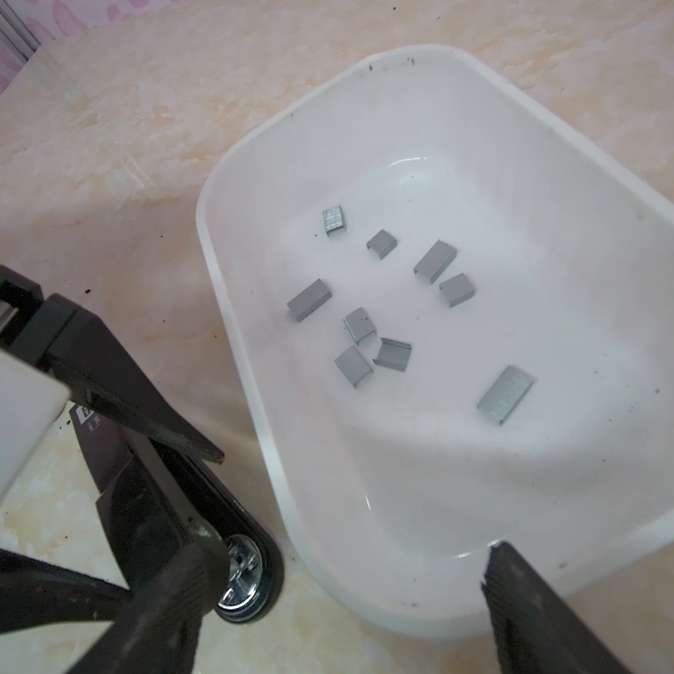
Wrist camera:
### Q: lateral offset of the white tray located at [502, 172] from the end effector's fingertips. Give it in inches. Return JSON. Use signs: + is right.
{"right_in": 3.4}

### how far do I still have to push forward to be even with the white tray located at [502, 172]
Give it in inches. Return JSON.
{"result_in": 6.3}

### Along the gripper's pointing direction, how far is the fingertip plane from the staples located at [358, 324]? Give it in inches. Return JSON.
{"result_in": 5.5}

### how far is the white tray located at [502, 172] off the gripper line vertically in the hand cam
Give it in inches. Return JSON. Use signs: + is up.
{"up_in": 2.7}

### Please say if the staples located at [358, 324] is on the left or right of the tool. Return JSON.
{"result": "right"}

